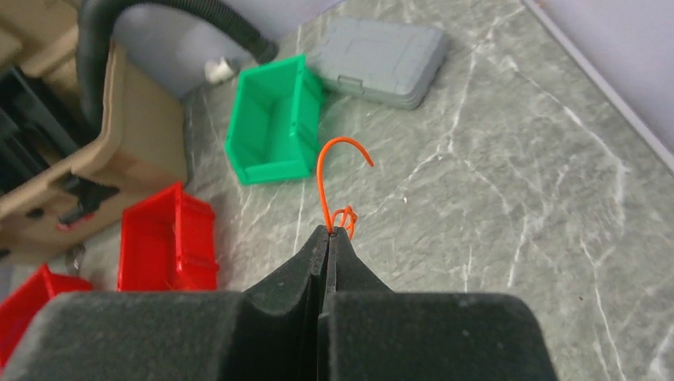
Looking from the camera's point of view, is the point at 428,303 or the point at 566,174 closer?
the point at 428,303

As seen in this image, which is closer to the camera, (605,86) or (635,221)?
(635,221)

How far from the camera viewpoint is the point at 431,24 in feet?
1.775

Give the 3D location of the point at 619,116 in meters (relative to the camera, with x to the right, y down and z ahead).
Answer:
(0.314, -0.083, 0.387)

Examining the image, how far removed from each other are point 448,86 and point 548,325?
0.321 m

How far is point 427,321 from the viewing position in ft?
0.103

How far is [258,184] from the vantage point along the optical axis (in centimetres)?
55.8

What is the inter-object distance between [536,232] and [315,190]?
0.290 m

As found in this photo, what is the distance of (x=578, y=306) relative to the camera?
13.28 inches

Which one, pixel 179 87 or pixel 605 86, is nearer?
pixel 605 86

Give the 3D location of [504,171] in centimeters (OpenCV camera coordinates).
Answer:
(19.4, -2.2, 41.4)

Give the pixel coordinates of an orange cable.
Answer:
(322, 178)

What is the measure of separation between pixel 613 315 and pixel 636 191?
130 millimetres

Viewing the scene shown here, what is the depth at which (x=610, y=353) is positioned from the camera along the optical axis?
12.41 inches

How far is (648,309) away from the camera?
31.6 centimetres

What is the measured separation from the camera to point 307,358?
0.058 metres

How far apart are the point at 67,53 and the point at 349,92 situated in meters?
0.493

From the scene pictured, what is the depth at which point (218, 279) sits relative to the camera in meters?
0.520
